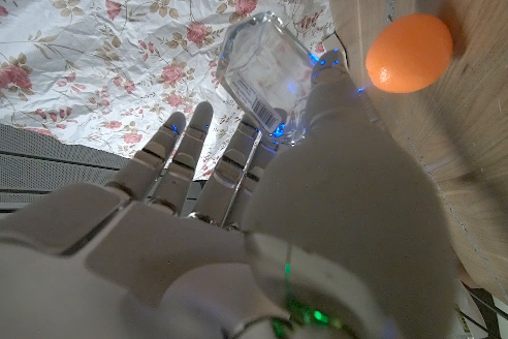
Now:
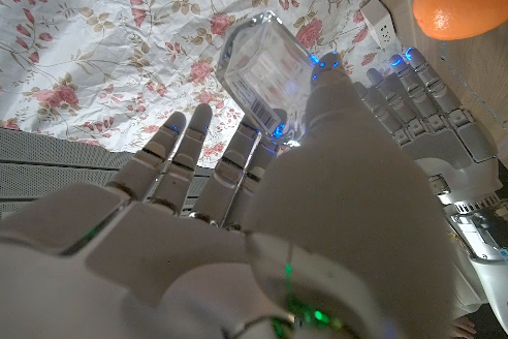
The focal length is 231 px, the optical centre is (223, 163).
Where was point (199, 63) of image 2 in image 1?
[172, 66]
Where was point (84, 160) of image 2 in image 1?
[26, 148]
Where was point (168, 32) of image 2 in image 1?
[143, 31]
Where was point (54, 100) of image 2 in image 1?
[0, 81]
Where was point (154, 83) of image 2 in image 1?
[122, 78]
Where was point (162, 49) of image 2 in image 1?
[135, 46]
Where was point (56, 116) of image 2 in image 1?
[1, 98]
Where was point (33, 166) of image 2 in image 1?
out of view
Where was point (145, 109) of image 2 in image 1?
[108, 103]
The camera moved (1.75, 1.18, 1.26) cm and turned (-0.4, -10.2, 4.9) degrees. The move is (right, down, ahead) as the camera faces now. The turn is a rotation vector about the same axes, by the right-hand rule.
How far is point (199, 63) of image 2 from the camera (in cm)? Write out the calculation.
In image 1: (172, 66)
Lens distortion: small, but non-square pixels can throw off triangulation
Estimated depth ~ 58.5 cm
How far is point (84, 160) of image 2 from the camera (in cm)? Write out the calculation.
In image 1: (26, 148)
Lens distortion: small
Without the rotation = (26, 148) rotated by (0.4, 10.2, -4.9) degrees = (88, 162)
Disparity in x = 88 - 84 = 4 px, too small to triangulate
Estimated depth ~ 139.2 cm
